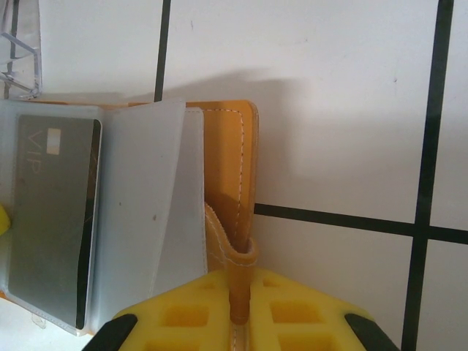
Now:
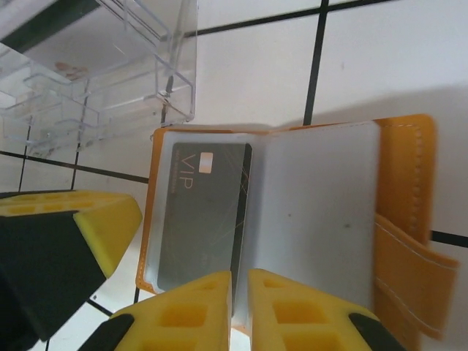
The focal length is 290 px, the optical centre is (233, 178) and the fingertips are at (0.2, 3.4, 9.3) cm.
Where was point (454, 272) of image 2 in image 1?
[252, 267]
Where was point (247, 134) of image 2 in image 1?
[95, 107]
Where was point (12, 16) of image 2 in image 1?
out of view
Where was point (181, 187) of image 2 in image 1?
[29, 171]
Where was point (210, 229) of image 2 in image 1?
[60, 223]
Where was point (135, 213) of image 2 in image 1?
out of view
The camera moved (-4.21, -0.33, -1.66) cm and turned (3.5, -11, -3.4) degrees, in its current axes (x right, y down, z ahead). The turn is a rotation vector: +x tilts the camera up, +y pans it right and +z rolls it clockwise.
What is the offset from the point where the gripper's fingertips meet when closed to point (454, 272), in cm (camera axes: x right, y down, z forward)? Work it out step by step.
Match in image 1: (252, 267)
Lens distortion: small
With the camera's turn undone = (252, 267) rotated by (-3.5, 11, 3.4) degrees = (304, 293)
Disparity in x = 304 - 454 = -150 px
Pixels from centre = 304 - 233 = 71 px
Depth = (focal length · move right - pixels from centre · move ahead) / disparity = (290 · (-4.21) - 71 · (-1.66)) / (-150) = (-1220.9 - (-117.86)) / (-150) = -1103.04 / (-150) = 7.4 cm
Right of the camera = (x - centre x) · depth / focal length = (454 - 233) · 7.4 / 290 = 5.6 cm
Down from the camera = (y - centre y) · depth / focal length = (272 - 178) · 7.4 / 290 = 2.4 cm
Offset = (right, down, depth) - fingertips = (5.6, 2.4, 7.4) - (0.2, 3.4, 9.3) = (5.4, -1.0, -1.9) cm
Between the fingers? no
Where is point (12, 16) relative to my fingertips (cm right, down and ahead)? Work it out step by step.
Match in image 1: out of view, so can't triangulate
Estimated depth ≈ 15.4 cm
Right of the camera ≈ -11.9 cm
Down from the camera ≈ -8.7 cm
Offset = (right, down, depth) - fingertips = (-11.9, -8.7, 15.4) - (0.2, 3.4, 9.3) = (-12.1, -12.1, 6.1) cm
Between the fingers? no
